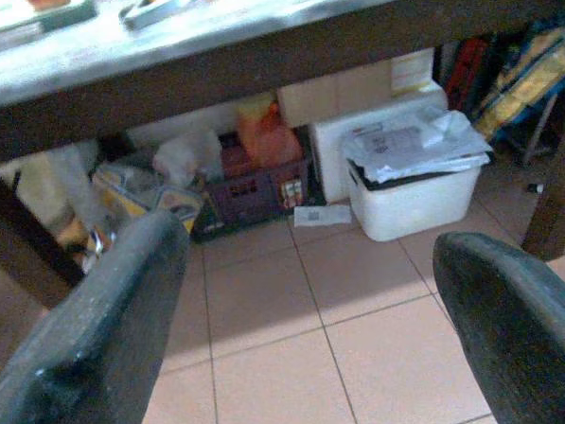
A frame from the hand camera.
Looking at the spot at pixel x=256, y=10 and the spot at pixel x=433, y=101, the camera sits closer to the spot at pixel x=256, y=10.
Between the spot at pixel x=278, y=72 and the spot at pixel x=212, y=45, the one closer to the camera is the spot at pixel x=212, y=45.
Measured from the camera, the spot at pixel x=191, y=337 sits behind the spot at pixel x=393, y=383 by 15.3cm.
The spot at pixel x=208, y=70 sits 45.9cm from the camera.
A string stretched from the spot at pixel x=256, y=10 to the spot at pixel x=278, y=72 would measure 8.1cm.
